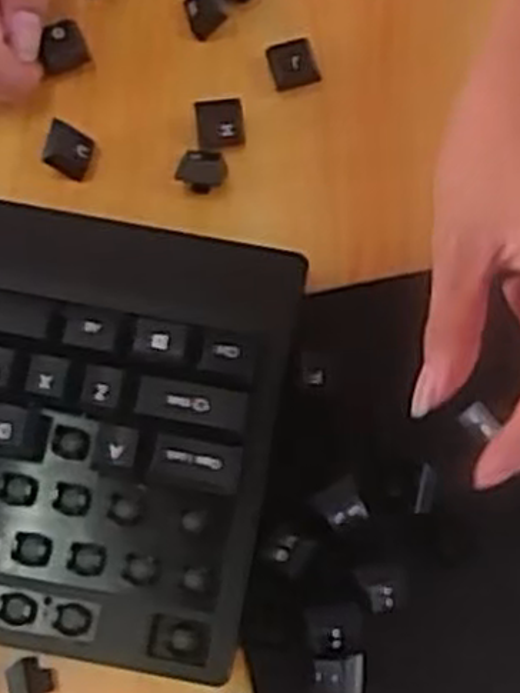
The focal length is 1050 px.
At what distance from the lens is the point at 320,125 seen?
413 millimetres

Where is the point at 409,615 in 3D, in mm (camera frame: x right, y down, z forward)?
(52, 93, 356)

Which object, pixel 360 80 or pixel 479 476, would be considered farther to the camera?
pixel 360 80

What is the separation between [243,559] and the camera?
1.141 feet

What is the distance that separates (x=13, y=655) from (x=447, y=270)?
195 mm

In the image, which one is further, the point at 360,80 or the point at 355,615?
the point at 360,80

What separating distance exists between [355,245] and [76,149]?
11.0cm

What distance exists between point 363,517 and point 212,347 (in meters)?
0.078

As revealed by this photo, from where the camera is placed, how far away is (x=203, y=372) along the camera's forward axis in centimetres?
36.1

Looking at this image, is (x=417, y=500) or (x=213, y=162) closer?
(x=417, y=500)

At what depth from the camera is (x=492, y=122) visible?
329 mm

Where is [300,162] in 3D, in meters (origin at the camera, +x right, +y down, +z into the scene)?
(0.016, -0.071, 0.410)

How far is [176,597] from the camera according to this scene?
13.68 inches

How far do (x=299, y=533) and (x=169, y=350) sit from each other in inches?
3.02

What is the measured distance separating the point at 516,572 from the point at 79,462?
0.157 metres

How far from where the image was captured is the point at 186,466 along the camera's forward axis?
0.349 m

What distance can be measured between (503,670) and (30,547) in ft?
0.552

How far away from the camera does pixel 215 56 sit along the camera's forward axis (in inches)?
16.41

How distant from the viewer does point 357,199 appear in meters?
0.407

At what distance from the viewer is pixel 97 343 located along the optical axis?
0.362m

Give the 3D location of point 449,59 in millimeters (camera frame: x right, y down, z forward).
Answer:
(74, -111, 414)
